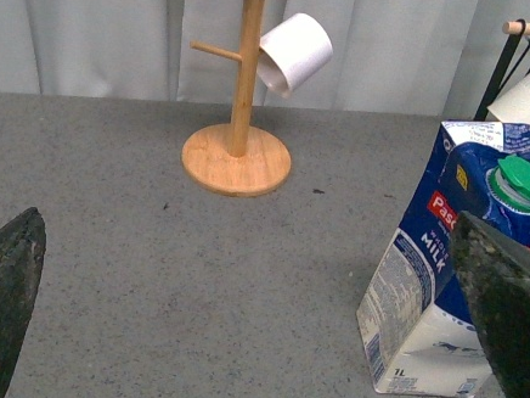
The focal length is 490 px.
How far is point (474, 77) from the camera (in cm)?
68.7
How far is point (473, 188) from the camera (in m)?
0.265
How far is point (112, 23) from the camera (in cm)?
63.1
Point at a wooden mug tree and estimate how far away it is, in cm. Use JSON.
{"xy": [236, 160], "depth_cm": 56.4}
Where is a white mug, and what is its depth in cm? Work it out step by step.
Location: (298, 48)
Edges: (261, 79), (320, 27)
Apparent size = sqrt((320 - 261)^2 + (79 - 27)^2) = 79 px
Actual size: about 8.7 cm
Depth = focal length * actual size / apparent size = 490 * 8.7 / 79 = 54.0 cm
